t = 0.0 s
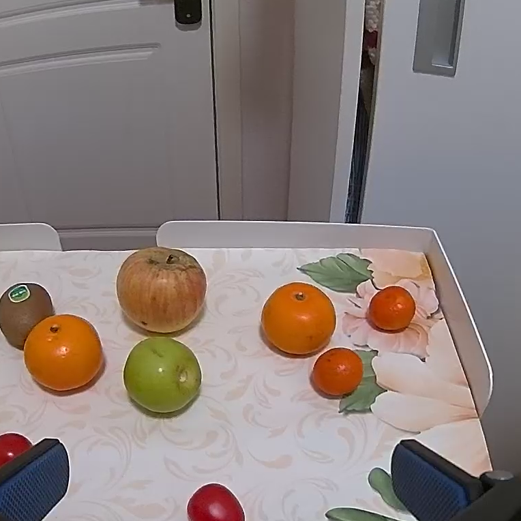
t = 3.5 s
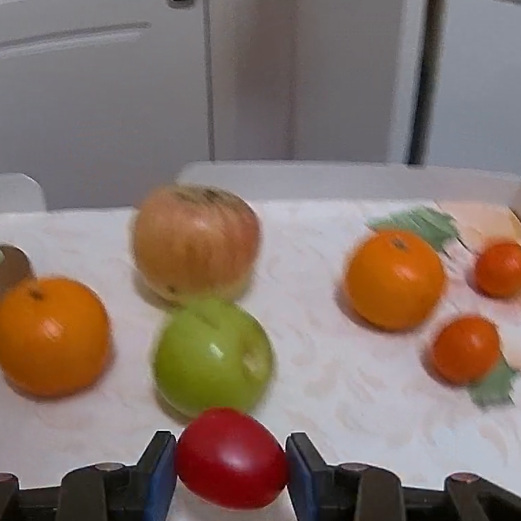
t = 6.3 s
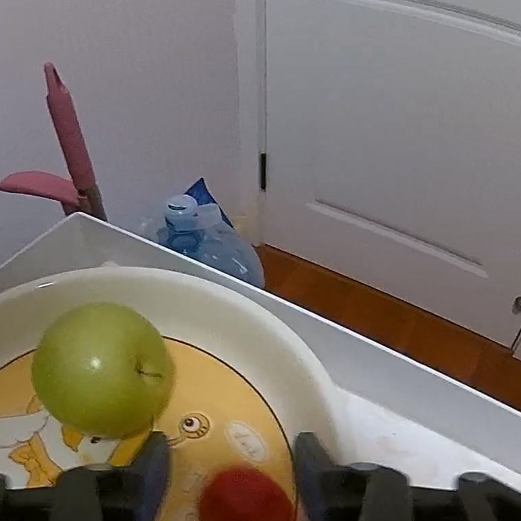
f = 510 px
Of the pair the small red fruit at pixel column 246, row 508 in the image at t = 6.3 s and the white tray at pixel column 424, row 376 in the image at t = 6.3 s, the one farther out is the white tray.
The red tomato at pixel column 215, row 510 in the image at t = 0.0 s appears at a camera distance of 28.5cm.
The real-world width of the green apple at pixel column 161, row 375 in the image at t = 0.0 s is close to 5.5cm.
